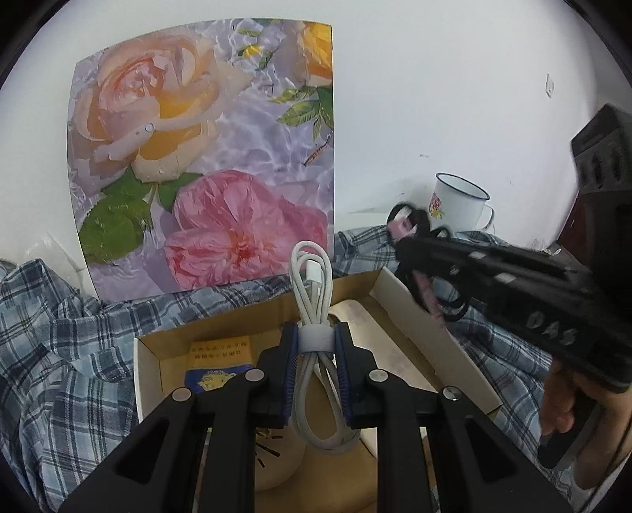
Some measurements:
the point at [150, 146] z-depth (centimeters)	17.0
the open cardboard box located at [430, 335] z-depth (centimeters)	19.9
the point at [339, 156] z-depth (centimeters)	34.5
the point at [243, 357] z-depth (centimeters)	16.4
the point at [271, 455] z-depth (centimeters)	12.2
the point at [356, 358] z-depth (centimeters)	9.0
